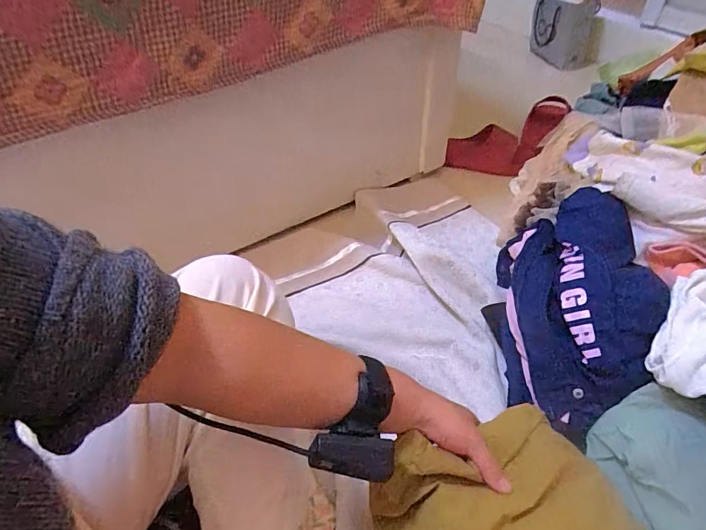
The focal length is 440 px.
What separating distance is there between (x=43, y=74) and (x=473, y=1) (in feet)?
1.910

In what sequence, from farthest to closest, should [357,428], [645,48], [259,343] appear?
[645,48], [357,428], [259,343]

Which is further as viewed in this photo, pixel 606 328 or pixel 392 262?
pixel 392 262

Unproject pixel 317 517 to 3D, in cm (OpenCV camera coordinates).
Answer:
(-3.8, 27.5, 47.0)

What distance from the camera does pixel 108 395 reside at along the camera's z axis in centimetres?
25.6

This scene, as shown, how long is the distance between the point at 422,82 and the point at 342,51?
0.682 feet

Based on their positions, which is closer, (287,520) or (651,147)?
(287,520)

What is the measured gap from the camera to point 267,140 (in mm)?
923

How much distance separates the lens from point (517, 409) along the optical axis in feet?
1.465

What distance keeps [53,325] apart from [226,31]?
46.2 centimetres

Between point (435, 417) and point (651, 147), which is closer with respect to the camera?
point (435, 417)

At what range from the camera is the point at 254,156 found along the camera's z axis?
966 mm

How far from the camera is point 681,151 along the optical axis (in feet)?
2.098

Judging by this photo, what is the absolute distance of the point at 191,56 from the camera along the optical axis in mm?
549

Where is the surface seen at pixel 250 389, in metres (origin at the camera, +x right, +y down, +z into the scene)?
(-0.075, 0.093, 0.329)

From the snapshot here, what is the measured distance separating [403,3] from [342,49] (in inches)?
4.61

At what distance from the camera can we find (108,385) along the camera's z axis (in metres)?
0.252

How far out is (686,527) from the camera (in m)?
0.394

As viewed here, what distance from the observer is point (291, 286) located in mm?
740

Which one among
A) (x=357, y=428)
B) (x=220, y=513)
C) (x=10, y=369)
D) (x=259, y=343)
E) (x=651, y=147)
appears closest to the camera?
(x=10, y=369)

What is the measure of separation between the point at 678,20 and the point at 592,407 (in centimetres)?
131.4

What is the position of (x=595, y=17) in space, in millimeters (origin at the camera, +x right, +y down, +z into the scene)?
(730, -741, 1295)

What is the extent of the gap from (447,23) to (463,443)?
0.621 m
